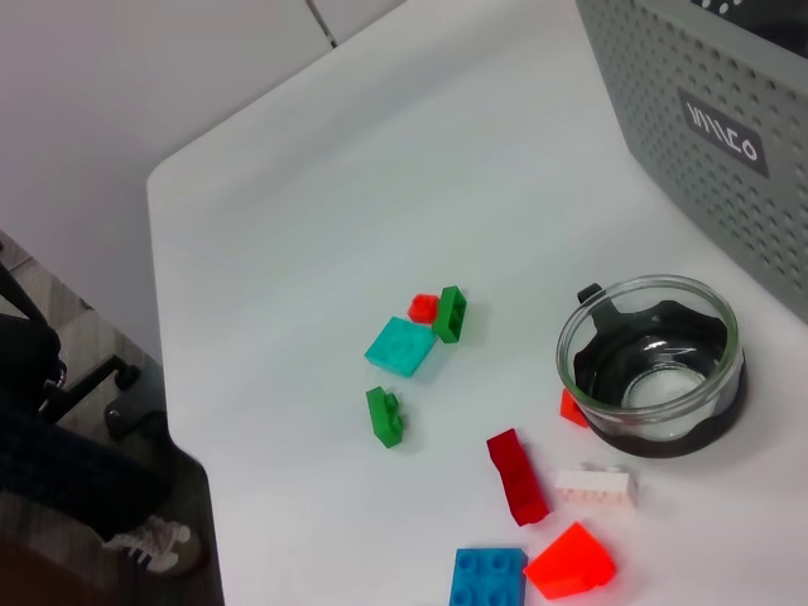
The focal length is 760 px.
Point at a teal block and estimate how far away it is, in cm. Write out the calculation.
Position in the image: (402, 346)
Endpoints: (385, 369), (417, 325)
Apparent span = √((417 − 385)² + (369 − 325)²) = 54 px
True span ≈ 3.2 cm
Distance = focal length × true span / apparent span = 760 × 3.2 / 54 = 45.0 cm
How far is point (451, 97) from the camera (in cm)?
61.0
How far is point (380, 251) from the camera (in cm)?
52.6
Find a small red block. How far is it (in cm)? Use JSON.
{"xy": [422, 312], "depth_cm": 45.1}
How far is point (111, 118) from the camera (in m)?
0.748
